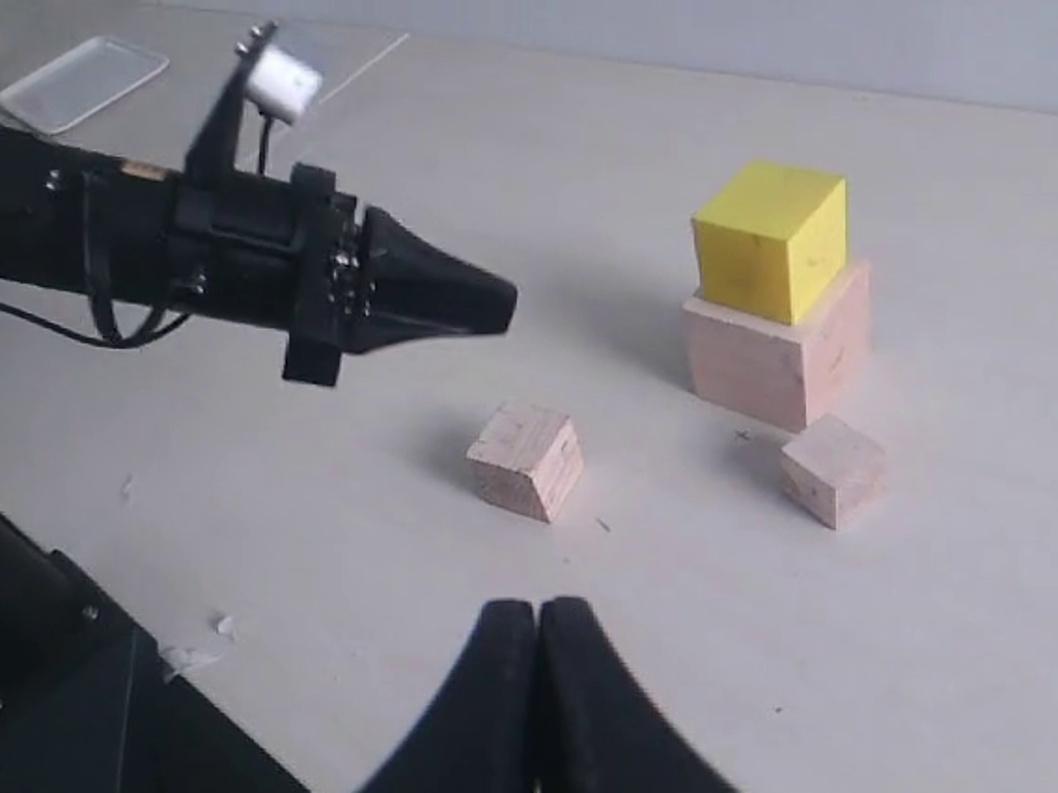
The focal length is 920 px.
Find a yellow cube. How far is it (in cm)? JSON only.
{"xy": [771, 237], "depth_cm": 48.6}
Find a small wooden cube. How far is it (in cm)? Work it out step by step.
Position in the image: (525, 458)
Edges: (480, 435), (575, 483)
Apparent size = √((575 - 480)² + (483 - 435)²) = 106 px
True size ≈ 6.8 cm
Distance = focal length · true size / apparent size = 920 · 6.8 / 106 = 59.0 cm
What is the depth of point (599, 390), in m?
0.64
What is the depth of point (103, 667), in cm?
56.8
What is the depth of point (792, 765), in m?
0.44
